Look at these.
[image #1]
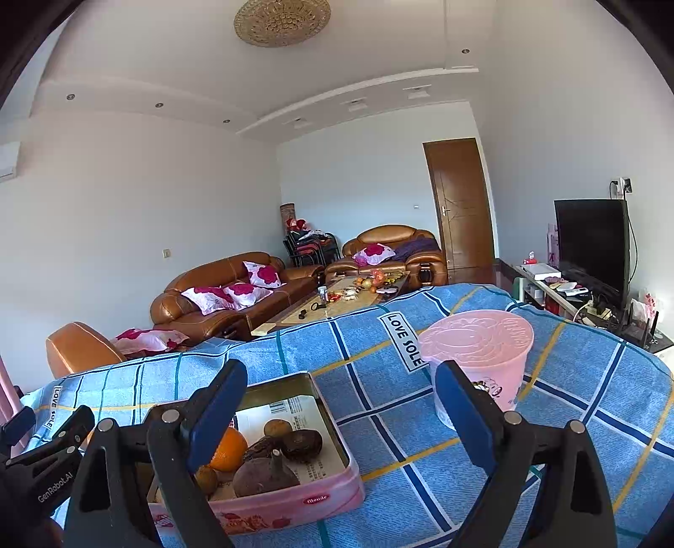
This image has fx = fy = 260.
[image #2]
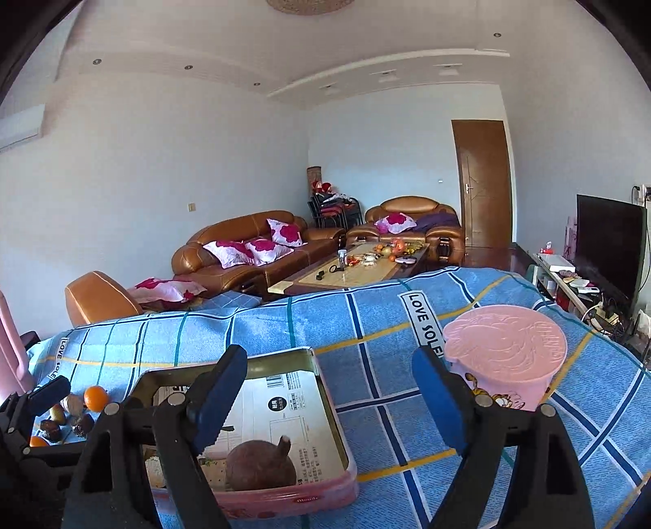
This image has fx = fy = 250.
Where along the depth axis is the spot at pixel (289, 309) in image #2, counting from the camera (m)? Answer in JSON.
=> {"answer_m": 0.32}
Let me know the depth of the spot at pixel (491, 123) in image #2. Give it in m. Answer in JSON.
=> {"answer_m": 2.79}
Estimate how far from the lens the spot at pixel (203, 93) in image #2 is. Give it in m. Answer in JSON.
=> {"answer_m": 2.22}
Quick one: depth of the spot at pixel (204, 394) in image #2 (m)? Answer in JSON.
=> {"answer_m": 0.07}
